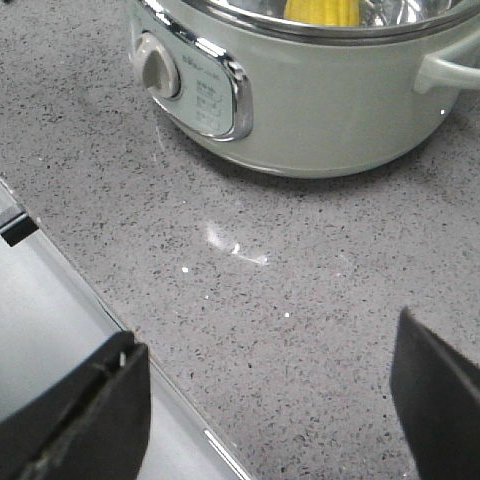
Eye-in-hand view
In the wrist view, how should the gripper be shifted to sit in line with the pot @ x=285, y=97? Tell me briefly.
Answer:
Correction is 1.0 cm to the right and 4.3 cm up.
After going 30 cm forward, am I still short of the pot @ x=285, y=97? (Y/N)
Answer:
N
